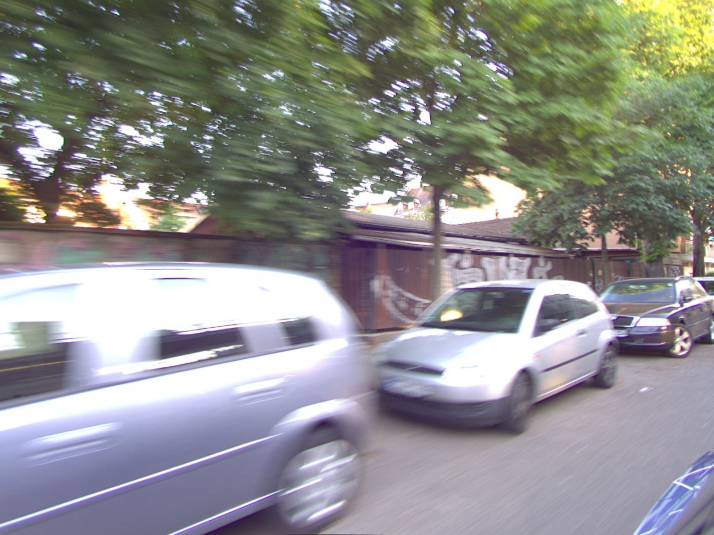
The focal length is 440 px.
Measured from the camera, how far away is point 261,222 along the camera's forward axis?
571 cm

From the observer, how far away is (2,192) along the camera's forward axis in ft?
24.7

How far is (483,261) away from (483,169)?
443 centimetres

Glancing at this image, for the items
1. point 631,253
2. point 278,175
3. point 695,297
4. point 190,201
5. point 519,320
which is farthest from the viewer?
point 631,253

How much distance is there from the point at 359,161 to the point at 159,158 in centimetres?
246

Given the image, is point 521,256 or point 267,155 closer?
point 267,155

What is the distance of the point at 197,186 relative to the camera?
17.7 ft

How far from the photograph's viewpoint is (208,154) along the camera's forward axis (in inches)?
203

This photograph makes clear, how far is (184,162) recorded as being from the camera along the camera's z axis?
17.7ft

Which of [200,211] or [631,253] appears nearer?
[200,211]

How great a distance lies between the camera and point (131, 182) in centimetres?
1220

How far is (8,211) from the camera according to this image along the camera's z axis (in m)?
7.37

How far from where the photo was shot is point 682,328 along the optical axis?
332 inches

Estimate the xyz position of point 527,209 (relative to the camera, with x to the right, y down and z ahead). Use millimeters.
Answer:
(7141, -2355, 19066)

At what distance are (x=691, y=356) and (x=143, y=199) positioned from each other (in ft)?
37.7

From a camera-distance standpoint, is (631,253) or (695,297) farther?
(631,253)

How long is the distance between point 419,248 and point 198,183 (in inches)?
244

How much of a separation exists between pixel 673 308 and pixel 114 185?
1343cm

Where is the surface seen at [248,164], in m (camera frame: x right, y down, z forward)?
(-1.22, -1.11, 4.88)

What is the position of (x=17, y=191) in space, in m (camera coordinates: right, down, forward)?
(-5.97, -1.29, 7.43)

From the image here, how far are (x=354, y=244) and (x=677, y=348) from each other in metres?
6.25

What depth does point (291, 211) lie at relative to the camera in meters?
5.90

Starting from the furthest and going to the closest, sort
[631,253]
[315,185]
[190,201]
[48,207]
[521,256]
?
[631,253] → [521,256] → [48,207] → [315,185] → [190,201]
